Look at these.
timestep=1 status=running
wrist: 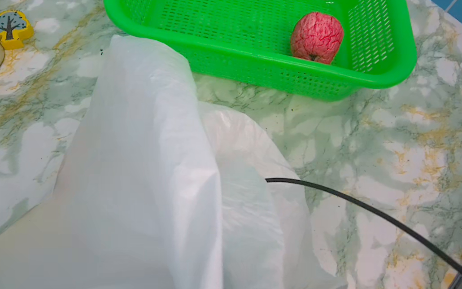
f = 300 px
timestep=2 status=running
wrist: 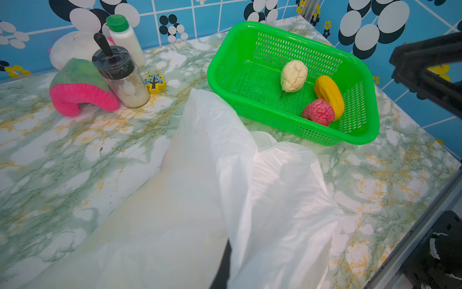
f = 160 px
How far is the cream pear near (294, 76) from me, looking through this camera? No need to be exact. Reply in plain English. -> The depth is 43 cm.
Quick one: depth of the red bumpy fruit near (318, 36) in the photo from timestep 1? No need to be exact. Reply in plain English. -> The red bumpy fruit near (318, 36) in the photo from timestep 1 sits about 41 cm away.
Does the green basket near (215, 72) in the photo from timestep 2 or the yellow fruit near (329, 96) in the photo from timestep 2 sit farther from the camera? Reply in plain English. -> The more distant is the yellow fruit.
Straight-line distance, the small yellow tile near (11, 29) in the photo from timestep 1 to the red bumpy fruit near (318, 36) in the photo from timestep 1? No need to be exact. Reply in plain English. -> Somewhere around 42 cm.
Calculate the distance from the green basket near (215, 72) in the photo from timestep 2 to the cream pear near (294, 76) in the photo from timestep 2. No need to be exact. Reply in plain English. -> Around 21 cm.
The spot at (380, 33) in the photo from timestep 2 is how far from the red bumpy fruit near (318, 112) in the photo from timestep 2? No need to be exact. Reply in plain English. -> They're about 43 cm apart.
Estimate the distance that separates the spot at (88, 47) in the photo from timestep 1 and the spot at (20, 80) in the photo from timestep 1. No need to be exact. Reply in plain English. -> Straight line: 10 cm.
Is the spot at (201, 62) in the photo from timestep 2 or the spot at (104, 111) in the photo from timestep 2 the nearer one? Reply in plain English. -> The spot at (104, 111) in the photo from timestep 2 is closer.
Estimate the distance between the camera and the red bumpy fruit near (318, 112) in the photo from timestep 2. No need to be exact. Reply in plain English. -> Somewhere near 37 cm.
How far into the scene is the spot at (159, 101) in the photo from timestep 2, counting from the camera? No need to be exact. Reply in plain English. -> Looks like 41 cm.
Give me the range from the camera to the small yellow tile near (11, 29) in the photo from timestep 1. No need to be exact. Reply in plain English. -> I'd say 37 cm.
